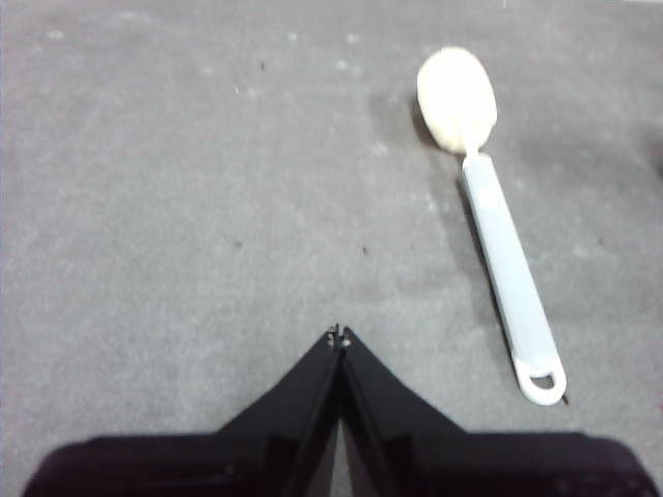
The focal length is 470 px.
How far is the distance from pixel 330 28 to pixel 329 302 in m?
0.393

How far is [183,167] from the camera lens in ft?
1.047

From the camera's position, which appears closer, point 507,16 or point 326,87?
point 326,87

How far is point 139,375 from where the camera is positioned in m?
0.205

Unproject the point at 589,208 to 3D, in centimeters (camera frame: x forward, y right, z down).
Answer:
(30.9, 17.0, -2.7)

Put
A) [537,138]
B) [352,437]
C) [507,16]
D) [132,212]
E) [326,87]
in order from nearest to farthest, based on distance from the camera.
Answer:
[352,437], [132,212], [537,138], [326,87], [507,16]

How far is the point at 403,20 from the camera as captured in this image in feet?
1.825

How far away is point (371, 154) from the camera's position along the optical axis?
343 mm

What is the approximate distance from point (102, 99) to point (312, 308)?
10.70 inches

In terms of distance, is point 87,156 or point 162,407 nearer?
point 162,407

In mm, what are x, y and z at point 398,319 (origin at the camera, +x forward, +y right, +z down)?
(234, 34, 35)

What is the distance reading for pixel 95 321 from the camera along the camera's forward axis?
22.5cm

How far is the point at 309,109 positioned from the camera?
1.271ft

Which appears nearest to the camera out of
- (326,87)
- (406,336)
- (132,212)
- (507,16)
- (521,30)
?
(406,336)

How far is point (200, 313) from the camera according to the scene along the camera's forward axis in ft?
0.757

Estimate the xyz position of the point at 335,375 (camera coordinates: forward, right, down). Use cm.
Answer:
(11.1, 0.1, 3.0)

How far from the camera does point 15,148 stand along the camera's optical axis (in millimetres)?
325

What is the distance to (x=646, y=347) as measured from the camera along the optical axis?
0.753 ft

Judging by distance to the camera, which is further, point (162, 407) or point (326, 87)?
point (326, 87)

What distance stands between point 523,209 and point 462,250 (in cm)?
6.3

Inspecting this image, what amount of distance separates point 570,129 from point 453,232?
0.592ft

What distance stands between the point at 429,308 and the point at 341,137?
170 millimetres

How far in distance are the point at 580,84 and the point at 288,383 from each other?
0.468 m
